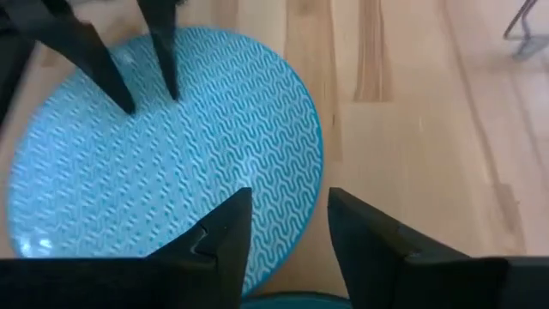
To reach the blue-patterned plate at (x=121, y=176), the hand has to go left.
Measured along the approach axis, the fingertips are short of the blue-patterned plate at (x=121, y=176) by 0.081 metres.
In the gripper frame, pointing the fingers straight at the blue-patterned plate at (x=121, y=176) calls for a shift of 0.117 metres to the left and 0.029 metres down.
